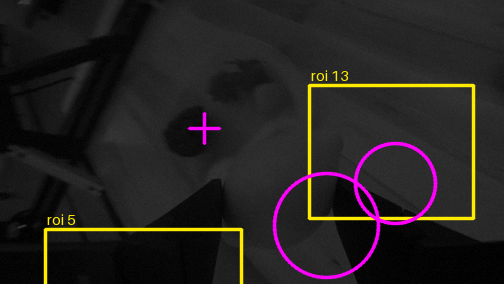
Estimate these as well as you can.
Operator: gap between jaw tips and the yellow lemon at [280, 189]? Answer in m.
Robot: 0.022
